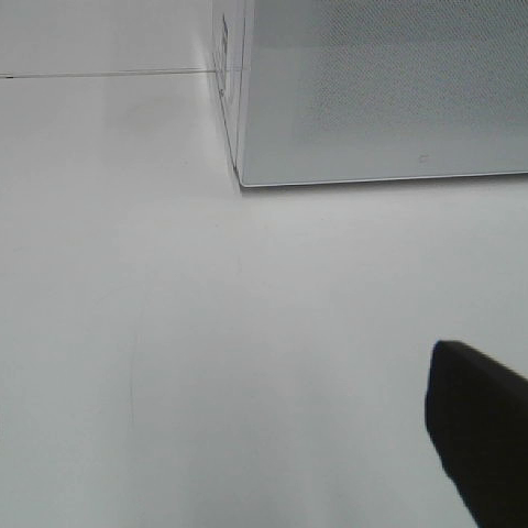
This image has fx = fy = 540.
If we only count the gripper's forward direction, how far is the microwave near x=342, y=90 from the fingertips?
Still 382mm.

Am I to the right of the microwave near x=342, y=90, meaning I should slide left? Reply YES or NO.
NO

